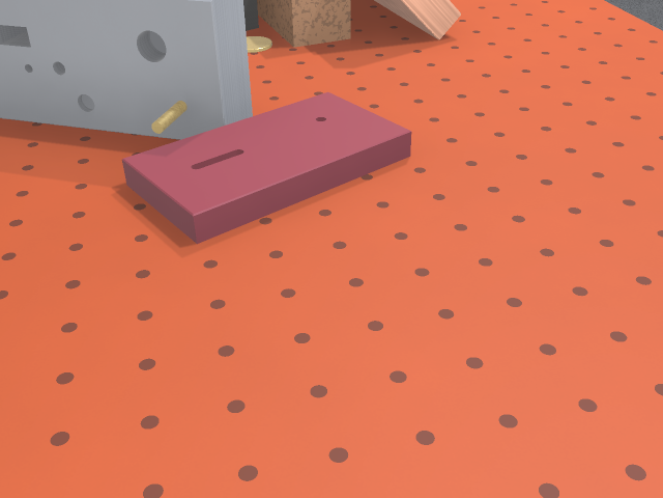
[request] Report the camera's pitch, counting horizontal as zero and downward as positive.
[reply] 34°
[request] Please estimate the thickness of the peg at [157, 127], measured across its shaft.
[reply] 0.5 centimetres
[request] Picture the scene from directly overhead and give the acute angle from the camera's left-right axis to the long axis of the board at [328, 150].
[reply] 39°
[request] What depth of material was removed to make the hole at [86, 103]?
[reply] 0.3 centimetres
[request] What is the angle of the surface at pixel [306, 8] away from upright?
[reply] 0°
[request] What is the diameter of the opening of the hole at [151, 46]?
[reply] 1.4 centimetres
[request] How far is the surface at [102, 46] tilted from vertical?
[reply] 0°
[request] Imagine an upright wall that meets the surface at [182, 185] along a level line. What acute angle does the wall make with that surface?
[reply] 90°
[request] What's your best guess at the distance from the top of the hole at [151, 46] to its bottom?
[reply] 1.2 centimetres
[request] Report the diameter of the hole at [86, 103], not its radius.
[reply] 0.9 centimetres
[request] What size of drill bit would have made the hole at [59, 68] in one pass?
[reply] 0.6 centimetres
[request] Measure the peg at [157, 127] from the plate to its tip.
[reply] 2.3 centimetres
